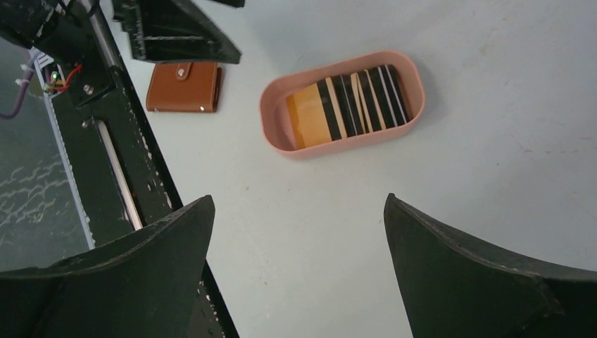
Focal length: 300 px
- is the pink tray thinner than 200 mm across
Return a boolean.
- true
- What is the true length of the pink tray, not its size in pixels?
- approx. 192 mm
- how far apart the card holder @ [185, 84] and the pink tray @ [288, 84]
- approx. 154 mm
- what depth is the card holder @ [185, 84] at
- approx. 427 mm
- Find the distance between the pink tray and the camera.
- approx. 386 mm
